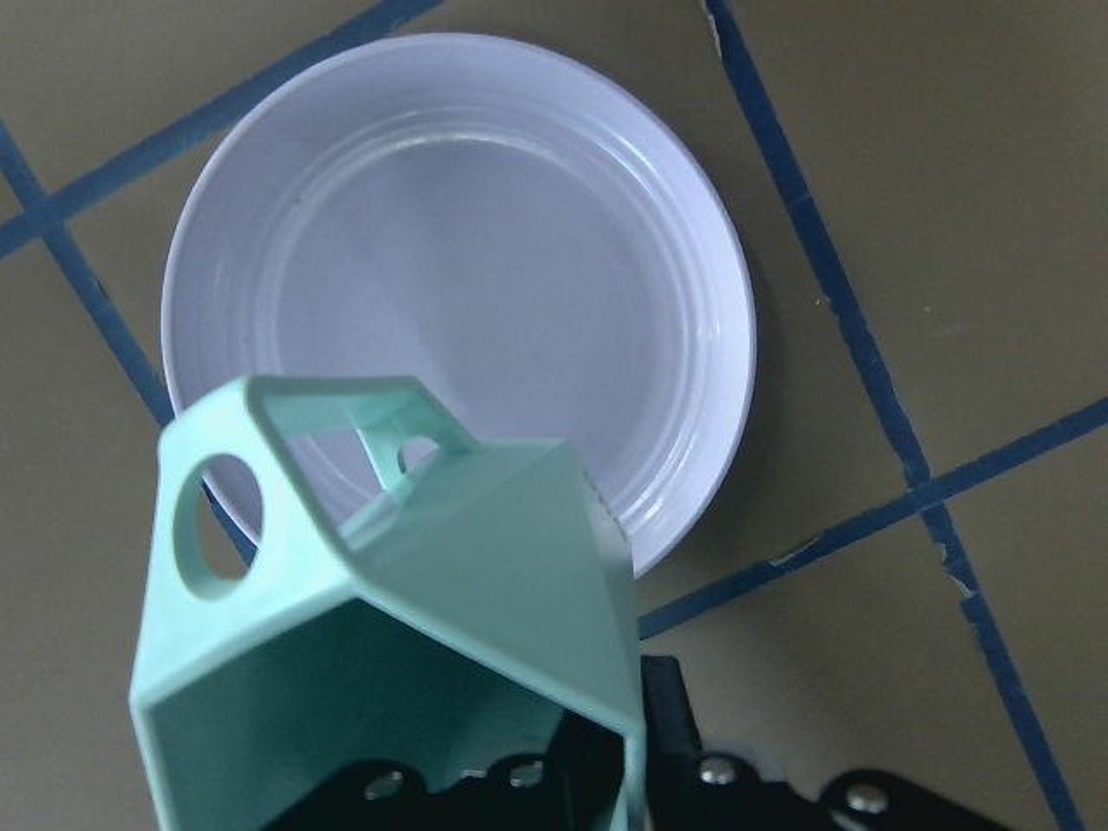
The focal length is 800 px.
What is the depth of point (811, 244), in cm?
28.6
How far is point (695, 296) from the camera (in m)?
0.279
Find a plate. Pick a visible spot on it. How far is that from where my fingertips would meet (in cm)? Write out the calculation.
Where the fingertips would meet: at (621, 706), depth ≈ 16.0 cm
Plate: at (520, 260), depth ≈ 28.5 cm
Ahead = object depth - fingertip depth = 28.5 - 16.0 = 12.5 cm
Right of the fingertips ≈ -2.6 cm
Down from the fingertips ≈ -11.4 cm
Distance = √(ahead² + right² + down²) = √(12.5² + (-2.6)² + (-11.4)²) = 17.1 cm
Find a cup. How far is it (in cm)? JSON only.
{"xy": [399, 639], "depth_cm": 19.6}
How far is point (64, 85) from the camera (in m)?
0.277
